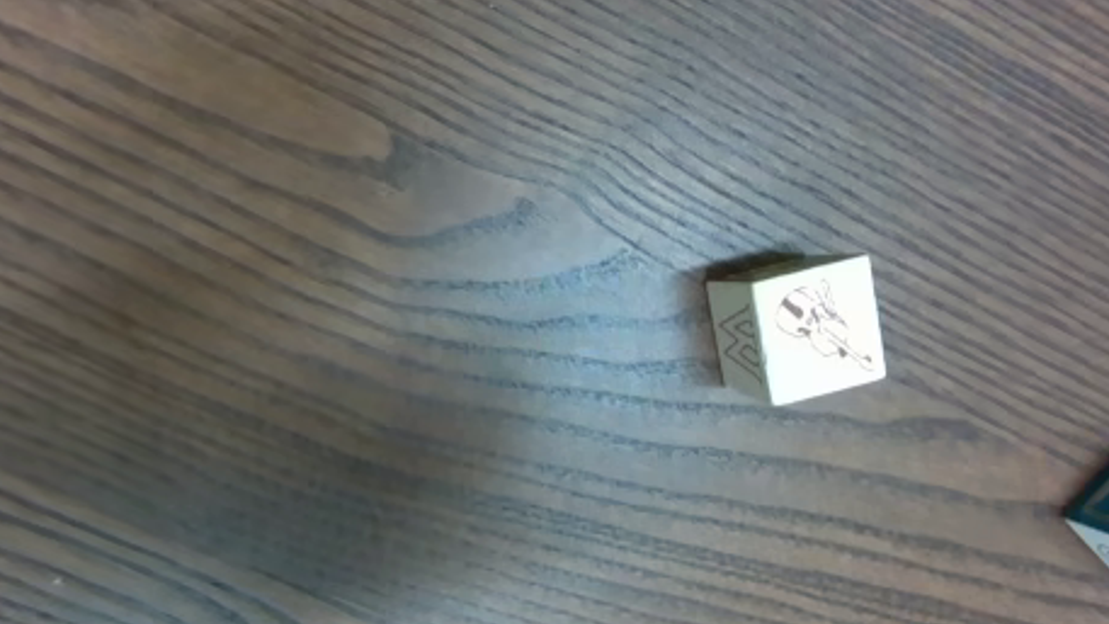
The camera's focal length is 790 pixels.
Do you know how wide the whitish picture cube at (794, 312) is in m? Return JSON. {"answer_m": 0.039}
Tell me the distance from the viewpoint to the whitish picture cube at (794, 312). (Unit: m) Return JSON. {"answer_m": 0.188}
